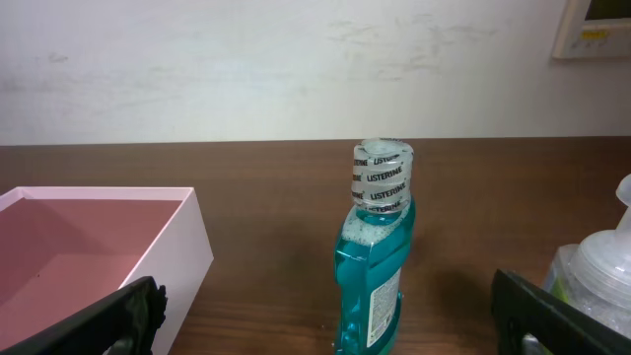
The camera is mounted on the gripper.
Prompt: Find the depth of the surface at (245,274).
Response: 33.2 centimeters

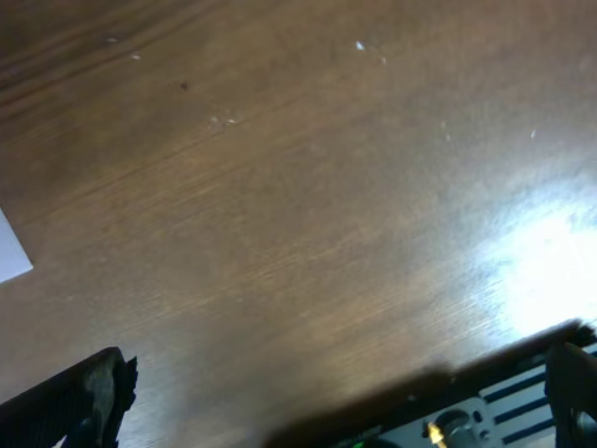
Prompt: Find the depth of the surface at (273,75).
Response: 27.7 centimeters

